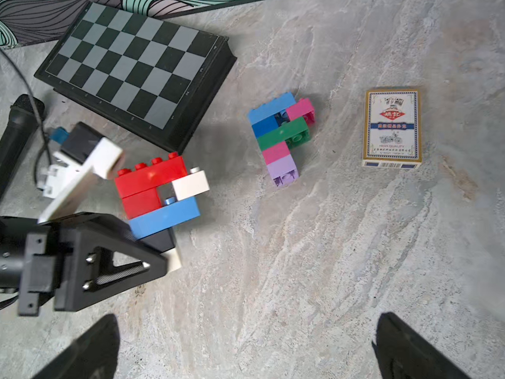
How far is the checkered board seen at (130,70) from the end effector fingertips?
Approximately 43.0 cm
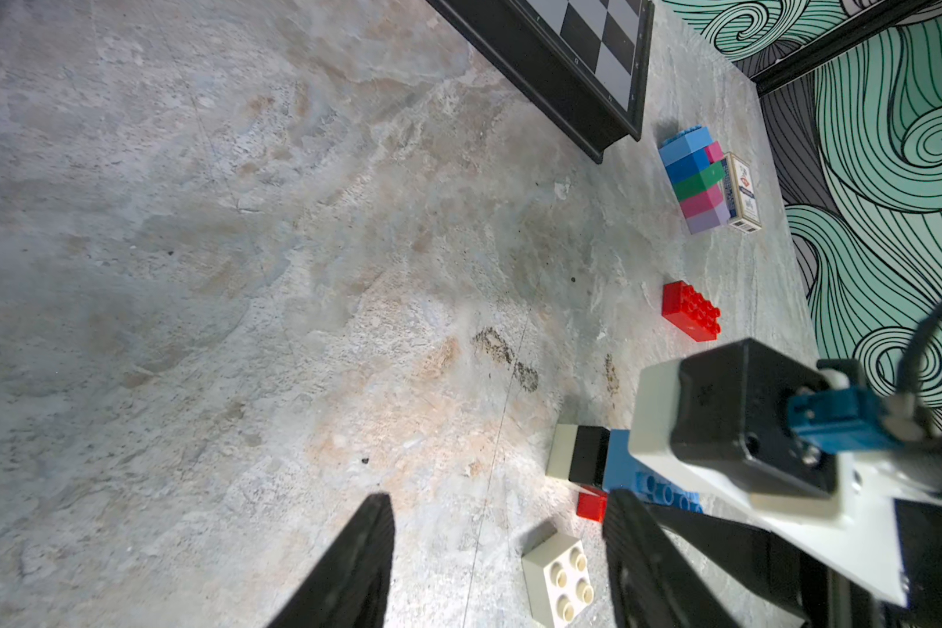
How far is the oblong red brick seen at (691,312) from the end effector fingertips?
Approximately 32.1 cm
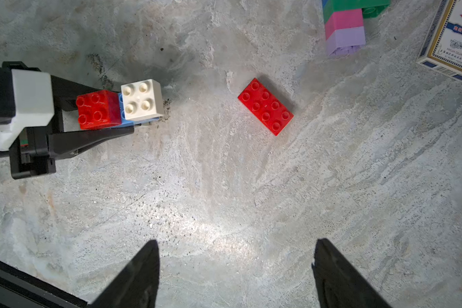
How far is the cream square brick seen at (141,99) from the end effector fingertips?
Approximately 18.0 cm
